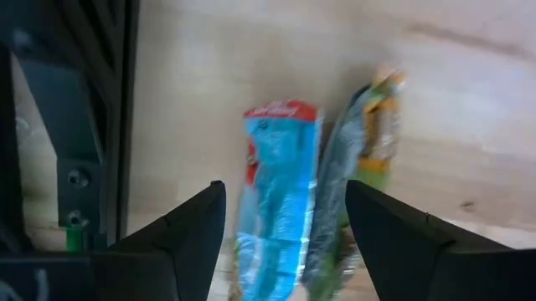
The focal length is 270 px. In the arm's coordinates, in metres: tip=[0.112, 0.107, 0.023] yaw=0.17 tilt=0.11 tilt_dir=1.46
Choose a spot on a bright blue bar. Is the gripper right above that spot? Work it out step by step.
Bright blue bar: pixel (276, 192)
Where the gripper would land: (292, 191)
Offset right in the image ≈ -0.005 m
Offset up in the image ≈ -0.002 m
Image right, in the arm's axes = (cos(yaw), sin(yaw)) = (cos(0.17), sin(0.17)) = (0.986, 0.169)
Image up, in the arm's axes = (-sin(yaw), cos(yaw)) = (-0.169, 0.986)
Move = offset right · image right + offset up · image up = -0.005 · (0.986, 0.169) + (-0.002) · (-0.169, 0.986) = (-0.005, -0.003) m
Target = tip + move = (0.112, 0.107) + (-0.005, -0.003) = (0.107, 0.104) m
Length of the move = √((-0.005)² + (-0.003)²) = 0.006 m
Lined up (within 0.02 m)? 0.006 < 0.02, so yes
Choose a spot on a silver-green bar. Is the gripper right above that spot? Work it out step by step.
Silver-green bar: pixel (356, 167)
Where the gripper would land: (292, 191)
Offset right in the image ≈ 0.030 m
Offset up in the image ≈ 0.006 m
Image right, in the arm's axes = (cos(yaw), sin(yaw)) = (cos(0.17), sin(0.17)) = (0.986, 0.169)
Image up, in the arm's axes = (-sin(yaw), cos(yaw)) = (-0.169, 0.986)
Move = offset right · image right + offset up · image up = 0.030 · (0.986, 0.169) + 0.006 · (-0.169, 0.986) = (0.029, 0.011) m
Target = tip + move = (0.112, 0.107) + (0.029, 0.011) = (0.141, 0.118) m
Length of the move = √(0.029² + 0.011²) = 0.031 m
Lined up (within 0.02 m)? 0.031 ≥ 0.02, so no
